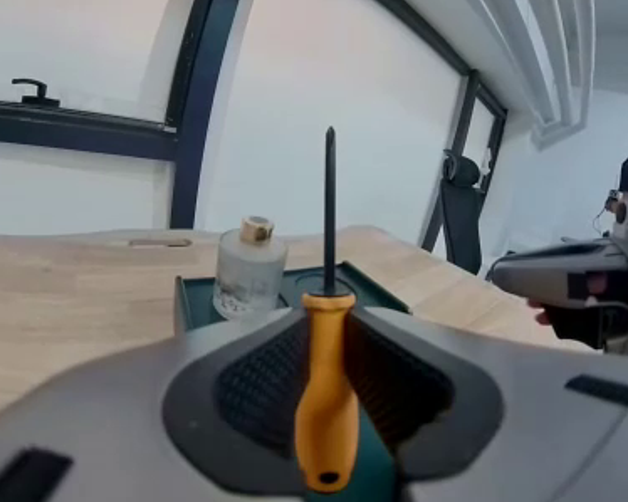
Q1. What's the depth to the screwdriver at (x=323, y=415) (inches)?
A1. ~4.6 inches.

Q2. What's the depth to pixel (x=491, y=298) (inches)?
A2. ~20.7 inches.

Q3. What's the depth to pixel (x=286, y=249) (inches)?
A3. ~9.5 inches.

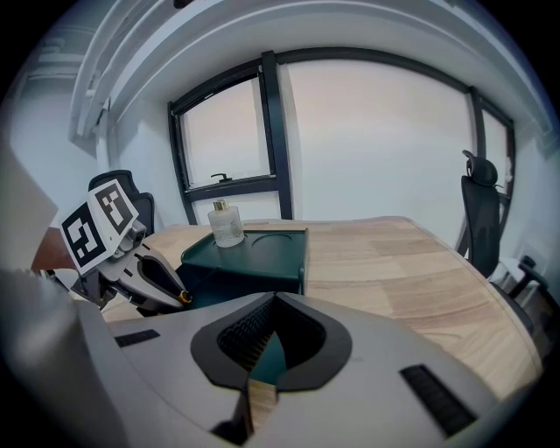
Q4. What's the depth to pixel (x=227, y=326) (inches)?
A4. ~2.2 inches.

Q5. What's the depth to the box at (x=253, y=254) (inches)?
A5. ~9.2 inches.

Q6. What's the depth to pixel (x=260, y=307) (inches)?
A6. ~3.2 inches.

